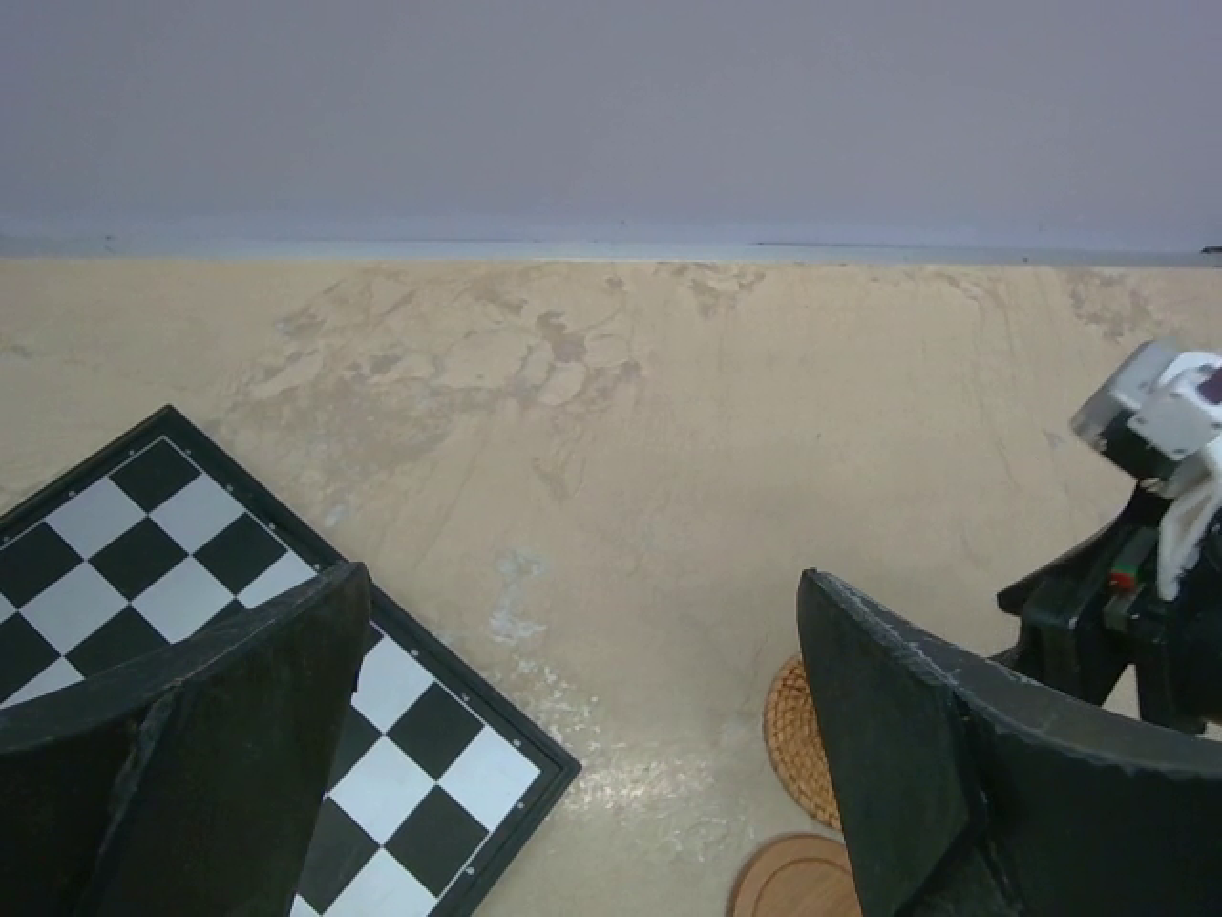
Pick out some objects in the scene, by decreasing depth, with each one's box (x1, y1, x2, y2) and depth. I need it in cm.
- round woven coaster: [764, 655, 842, 829], 41.4 cm
- black and white checkerboard: [0, 409, 579, 917], 39.3 cm
- round wooden coaster: [727, 835, 861, 917], 37.7 cm

